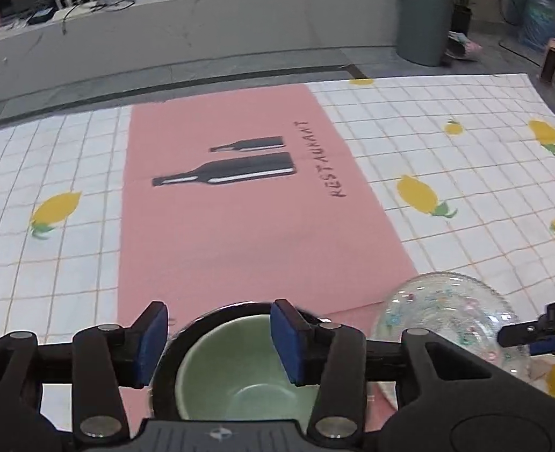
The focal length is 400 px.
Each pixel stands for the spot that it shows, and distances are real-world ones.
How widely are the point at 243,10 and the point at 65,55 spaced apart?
0.78 metres

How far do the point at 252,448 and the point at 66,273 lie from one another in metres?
0.38

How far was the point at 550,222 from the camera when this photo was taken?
0.43 meters

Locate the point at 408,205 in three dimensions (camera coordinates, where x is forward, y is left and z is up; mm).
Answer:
(449, -152, 23)

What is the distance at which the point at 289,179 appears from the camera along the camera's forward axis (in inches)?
18.53

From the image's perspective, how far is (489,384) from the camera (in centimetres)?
7.0

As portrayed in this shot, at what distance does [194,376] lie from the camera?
21.9cm

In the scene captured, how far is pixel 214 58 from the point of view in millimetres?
1627

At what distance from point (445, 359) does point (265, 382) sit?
18.3cm

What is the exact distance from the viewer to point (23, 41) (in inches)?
51.30

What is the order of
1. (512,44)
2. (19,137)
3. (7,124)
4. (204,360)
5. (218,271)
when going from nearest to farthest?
(204,360)
(218,271)
(19,137)
(7,124)
(512,44)

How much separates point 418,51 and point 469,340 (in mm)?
1646

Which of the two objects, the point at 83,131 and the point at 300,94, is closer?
the point at 83,131

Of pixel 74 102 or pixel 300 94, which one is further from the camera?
pixel 74 102

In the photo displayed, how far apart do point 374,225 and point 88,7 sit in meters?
1.58

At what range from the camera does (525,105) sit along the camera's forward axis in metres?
0.64

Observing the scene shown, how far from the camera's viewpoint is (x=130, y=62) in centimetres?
152.5

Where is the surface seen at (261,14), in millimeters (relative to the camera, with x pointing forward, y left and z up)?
(1539, 45, 893)

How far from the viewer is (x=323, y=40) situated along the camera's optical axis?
169.0 cm

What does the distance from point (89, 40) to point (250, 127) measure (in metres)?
1.28

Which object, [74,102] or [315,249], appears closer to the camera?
[315,249]

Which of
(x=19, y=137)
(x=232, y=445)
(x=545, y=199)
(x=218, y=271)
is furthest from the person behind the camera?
(x=19, y=137)

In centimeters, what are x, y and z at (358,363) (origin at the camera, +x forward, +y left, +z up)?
(8.6, -1.9, -3.1)
